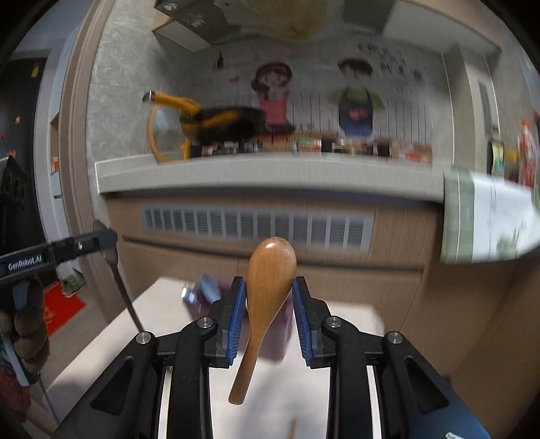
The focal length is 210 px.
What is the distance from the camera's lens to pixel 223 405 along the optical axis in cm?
23.0

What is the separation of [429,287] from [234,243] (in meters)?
0.481

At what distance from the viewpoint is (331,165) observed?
1.097 feet

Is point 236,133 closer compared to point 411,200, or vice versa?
point 411,200

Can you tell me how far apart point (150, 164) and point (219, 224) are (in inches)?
20.90

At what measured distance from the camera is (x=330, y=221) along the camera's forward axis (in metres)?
0.392

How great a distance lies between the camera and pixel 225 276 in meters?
0.506

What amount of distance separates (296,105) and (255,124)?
330mm

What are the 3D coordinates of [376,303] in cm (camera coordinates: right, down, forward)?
(25.3, 17.2, 41.9)

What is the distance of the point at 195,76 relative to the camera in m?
0.850

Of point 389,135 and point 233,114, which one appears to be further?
point 389,135

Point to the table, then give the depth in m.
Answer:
[162, 324], 0.391 m

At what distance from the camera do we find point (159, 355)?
0.207 ft

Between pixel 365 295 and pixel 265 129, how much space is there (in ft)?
2.633

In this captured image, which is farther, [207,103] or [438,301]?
[207,103]

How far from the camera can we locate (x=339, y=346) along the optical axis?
6.5cm

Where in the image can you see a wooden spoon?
[270,276]

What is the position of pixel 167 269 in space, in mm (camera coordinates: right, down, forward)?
(-298, 118, 558)

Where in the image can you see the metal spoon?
(118, 283)

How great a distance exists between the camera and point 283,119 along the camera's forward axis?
0.849 metres
